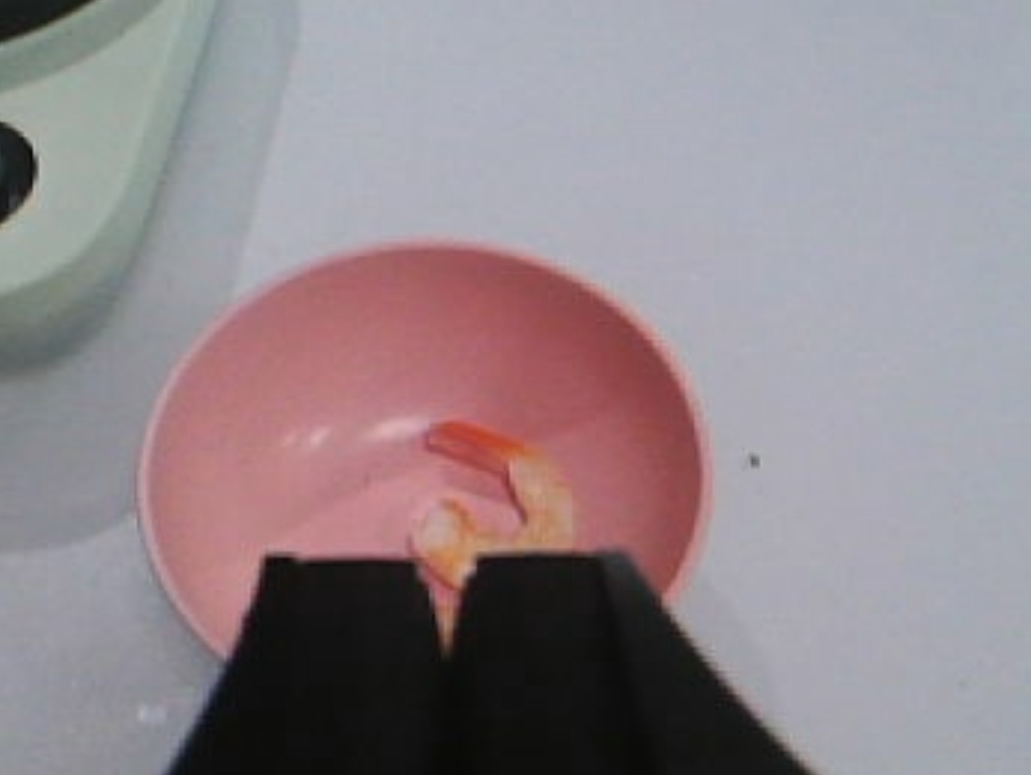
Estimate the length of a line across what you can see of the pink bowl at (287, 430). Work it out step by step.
True size ≈ 13.3 cm
Edges: (141, 471), (693, 398)
Size in pixels = sqrt((693 - 141)^2 + (471 - 398)^2) = 557 px
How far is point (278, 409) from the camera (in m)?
0.384
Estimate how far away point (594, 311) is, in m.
0.374
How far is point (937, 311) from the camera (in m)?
0.440
